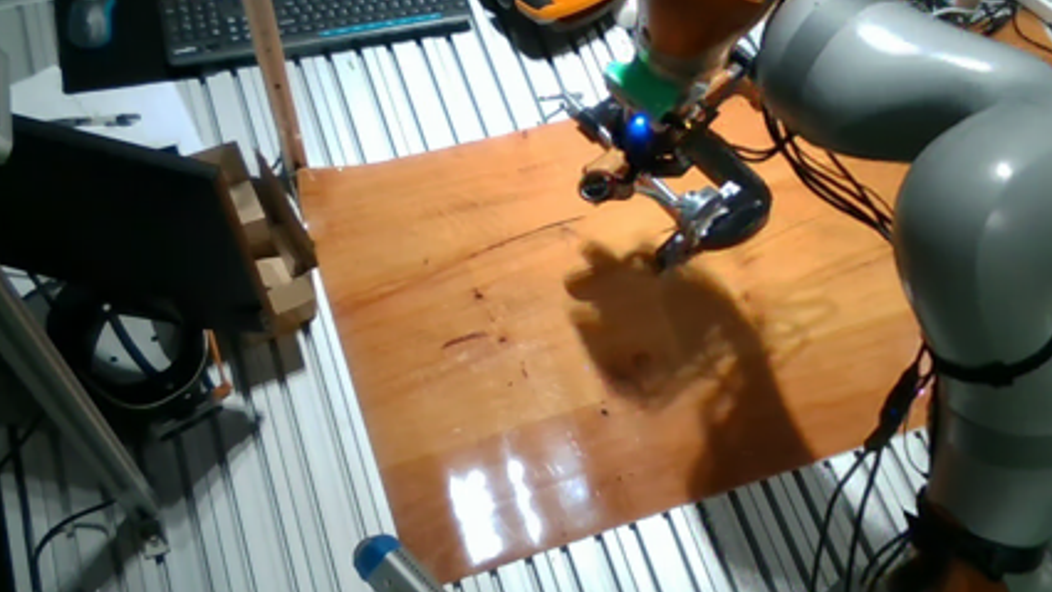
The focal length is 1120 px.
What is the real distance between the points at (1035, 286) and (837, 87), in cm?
22.3
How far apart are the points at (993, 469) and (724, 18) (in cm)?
46.6
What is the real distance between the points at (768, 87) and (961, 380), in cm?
28.8
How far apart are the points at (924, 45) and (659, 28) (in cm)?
28.7
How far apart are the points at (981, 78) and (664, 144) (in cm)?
48.5
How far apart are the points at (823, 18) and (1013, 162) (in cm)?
21.8
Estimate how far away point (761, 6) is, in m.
1.05
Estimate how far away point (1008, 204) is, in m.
0.76
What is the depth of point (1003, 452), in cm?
88.8
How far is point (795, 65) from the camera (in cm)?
91.0
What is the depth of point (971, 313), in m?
0.80
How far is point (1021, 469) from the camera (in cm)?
88.9
